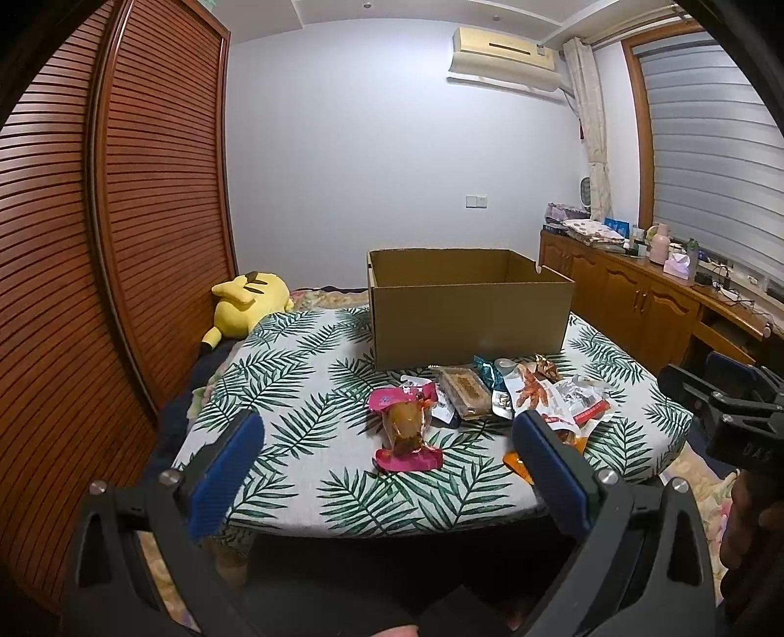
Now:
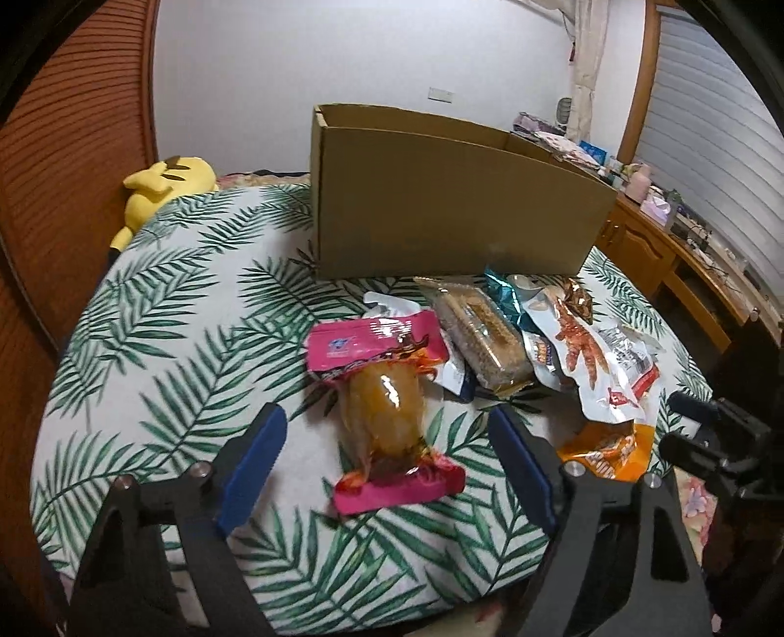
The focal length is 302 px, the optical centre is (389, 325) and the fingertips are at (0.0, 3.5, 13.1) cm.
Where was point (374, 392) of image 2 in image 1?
[398, 413]
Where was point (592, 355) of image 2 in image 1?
[537, 398]
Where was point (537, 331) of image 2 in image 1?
[504, 390]
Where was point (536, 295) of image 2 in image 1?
[513, 370]
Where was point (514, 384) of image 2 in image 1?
[476, 414]
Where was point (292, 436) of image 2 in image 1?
[358, 440]
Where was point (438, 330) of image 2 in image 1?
[436, 391]
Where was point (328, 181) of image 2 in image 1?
[378, 318]
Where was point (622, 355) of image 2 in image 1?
[568, 396]
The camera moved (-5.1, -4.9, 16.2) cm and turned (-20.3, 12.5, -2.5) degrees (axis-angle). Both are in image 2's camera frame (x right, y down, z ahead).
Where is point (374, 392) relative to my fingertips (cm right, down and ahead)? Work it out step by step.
Same point in image 1: (398, 413)
Lens distortion: small
With the camera's turn undone = (398, 413) rotated by (20.3, -12.5, 2.5) degrees = (330, 303)
Disparity in y = 303 − 392 = -89 px
Pixels from centre = 303 − 325 = -22 px
Depth = (focal length × move down − pixels from centre × move ahead) / disparity = (302 × (-4.9) − (-22) × 16.2) / (-89) = (-1479.8 − (-356.4)) / (-89) = -1123.4 / (-89) = 12.6 cm
Right of the camera = (x − centre x) × depth / focal length = (374 − 389) × 12.6 / 302 = -0.6 cm
Down from the camera = (y − centre y) × depth / focal length = (392 − 325) × 12.6 / 302 = 2.8 cm
Offset = (right, down, depth) − fingertips = (-0.6, 2.8, 12.6) − (0.0, 3.5, 13.1) = (-0.6, -0.7, -0.5) cm
Between the fingers? yes
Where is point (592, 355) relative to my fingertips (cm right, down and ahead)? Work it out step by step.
Same point in image 1: (537, 398)
Lens distortion: too large to triangulate
Depth by eye ≈ 17.6 cm
Right of the camera ≈ 14.2 cm
Down from the camera ≈ 2.1 cm
Offset = (right, down, depth) − fingertips = (14.2, 2.1, 17.6) − (0.0, 3.5, 13.1) = (14.2, -1.4, 4.5) cm
Between the fingers? no
